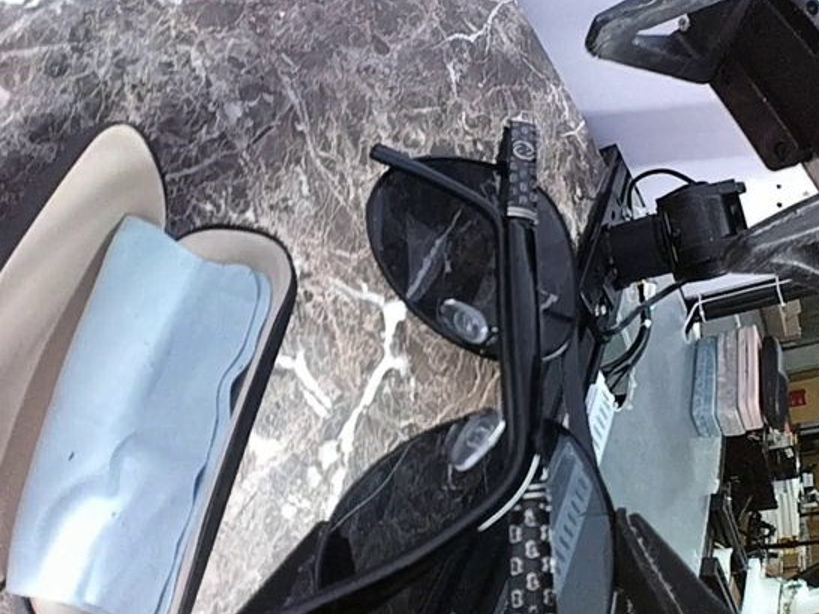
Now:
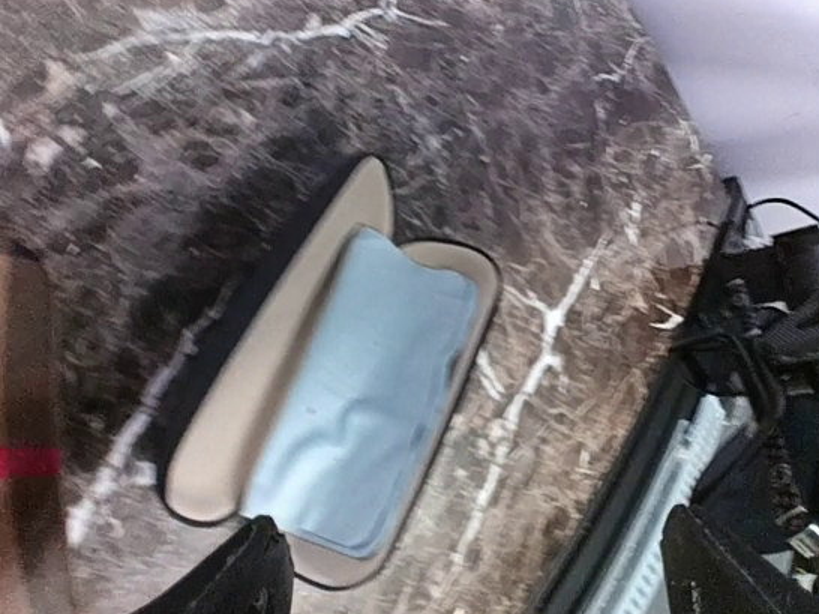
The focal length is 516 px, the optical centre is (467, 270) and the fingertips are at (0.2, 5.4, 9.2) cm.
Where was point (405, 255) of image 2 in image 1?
[185, 249]
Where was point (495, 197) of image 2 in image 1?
[313, 172]
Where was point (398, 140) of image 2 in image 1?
[188, 110]
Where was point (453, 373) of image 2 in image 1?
[235, 396]
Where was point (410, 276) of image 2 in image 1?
[189, 275]
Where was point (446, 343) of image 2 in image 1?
[233, 357]
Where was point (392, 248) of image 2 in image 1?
[166, 240]
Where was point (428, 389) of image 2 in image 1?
[213, 419]
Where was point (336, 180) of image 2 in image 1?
[69, 157]
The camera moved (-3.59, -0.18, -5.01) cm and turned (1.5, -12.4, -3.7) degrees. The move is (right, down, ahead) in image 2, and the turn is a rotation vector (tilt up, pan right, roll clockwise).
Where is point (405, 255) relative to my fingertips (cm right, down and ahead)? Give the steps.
In image 1: (185, 249)
Lens distortion: too large to triangulate
Depth ≈ 24.3 cm
Right of the camera = (x − centre x) × depth ÷ focal length = (405 − 467) × 24.3 ÷ 516 = -2.9 cm
Down from the camera = (y − centre y) × depth ÷ focal length = (255 − 270) × 24.3 ÷ 516 = -0.7 cm
Offset = (right, down, depth) − fingertips = (-2.9, -0.7, 24.3) − (0.2, 5.4, 9.2) = (-3.1, -6.1, 15.1) cm
If I closed now, would that point be between the fingertips? no
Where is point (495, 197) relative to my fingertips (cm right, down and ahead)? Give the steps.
In image 1: (313, 172)
Lens distortion: too large to triangulate
Depth ≈ 31.2 cm
Right of the camera = (x − centre x) × depth ÷ focal length = (495 − 467) × 31.2 ÷ 516 = 1.7 cm
Down from the camera = (y − centre y) × depth ÷ focal length = (197 − 270) × 31.2 ÷ 516 = -4.4 cm
Offset = (right, down, depth) − fingertips = (1.7, -4.4, 31.2) − (0.2, 5.4, 9.2) = (1.5, -9.8, 22.0) cm
If I closed now, would that point be between the fingertips? no
